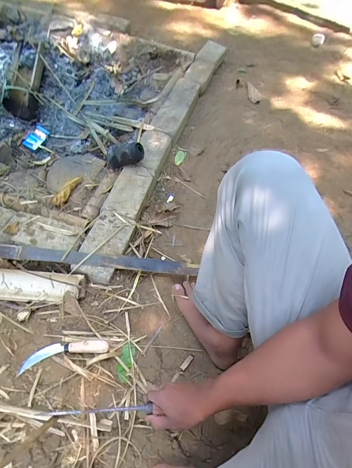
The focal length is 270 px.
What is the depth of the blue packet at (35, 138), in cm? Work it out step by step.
Endpoints: (44, 128), (27, 148)
True size ≈ 10.8 cm
Apparent size = sqrt((44 - 27)^2 + (148 - 128)^2) = 26 px
Distance from the camera = focal length * true size / apparent size = 270 * 10.8 / 26 = 112.2 cm
